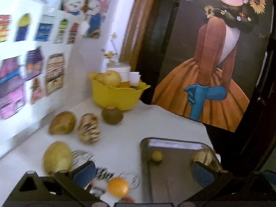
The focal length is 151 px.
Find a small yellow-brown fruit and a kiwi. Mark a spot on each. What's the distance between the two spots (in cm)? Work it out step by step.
Small yellow-brown fruit: at (157, 156), depth ≈ 32.5 cm
Kiwi: at (113, 115), depth ≈ 40.9 cm
Offset in the image plane ≈ 14.8 cm
Depth offset = 40.9 - 32.5 = 8.4 cm
Straight-line distance = √(offset in the image plane² + depth offset²) = √(14.8² + 8.4²) = 17.0 cm
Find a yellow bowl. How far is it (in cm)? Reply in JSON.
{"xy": [118, 97], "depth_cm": 44.8}
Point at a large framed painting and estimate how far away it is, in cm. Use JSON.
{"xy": [213, 67], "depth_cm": 71.4}
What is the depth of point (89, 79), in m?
0.507
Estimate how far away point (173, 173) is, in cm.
31.1
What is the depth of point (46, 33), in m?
0.219
